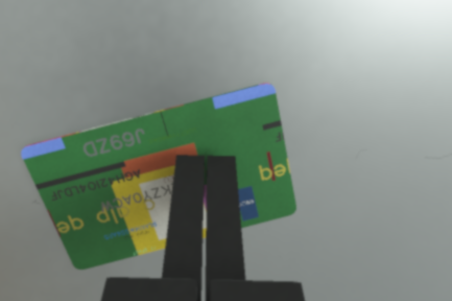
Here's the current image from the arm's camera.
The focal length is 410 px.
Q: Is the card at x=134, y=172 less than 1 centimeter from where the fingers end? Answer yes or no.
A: No.
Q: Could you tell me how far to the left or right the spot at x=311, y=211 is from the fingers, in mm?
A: Right 40 millimeters.
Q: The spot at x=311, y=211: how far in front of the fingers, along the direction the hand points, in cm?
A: 0.6 centimeters.
